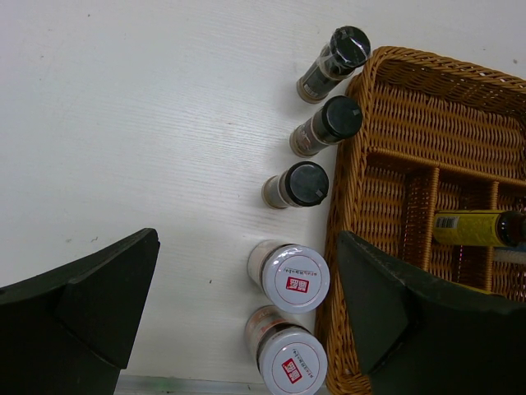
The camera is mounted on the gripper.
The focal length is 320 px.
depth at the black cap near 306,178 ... 0.28 metres
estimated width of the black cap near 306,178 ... 0.04 metres
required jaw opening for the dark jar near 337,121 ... 0.04 metres
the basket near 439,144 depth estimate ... 0.43 metres
